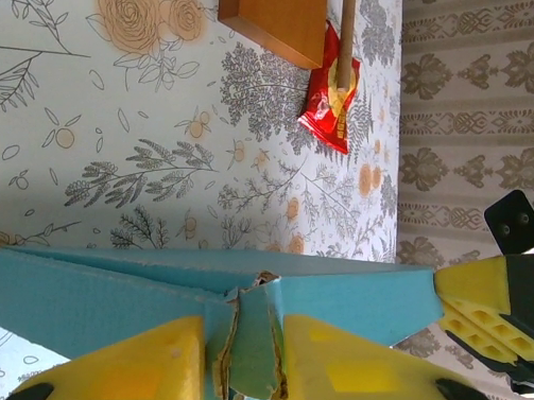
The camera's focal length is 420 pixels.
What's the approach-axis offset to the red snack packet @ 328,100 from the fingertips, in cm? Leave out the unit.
30.2

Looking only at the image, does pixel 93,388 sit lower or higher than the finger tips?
lower

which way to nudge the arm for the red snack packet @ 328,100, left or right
right

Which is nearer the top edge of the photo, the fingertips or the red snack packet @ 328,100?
the red snack packet @ 328,100

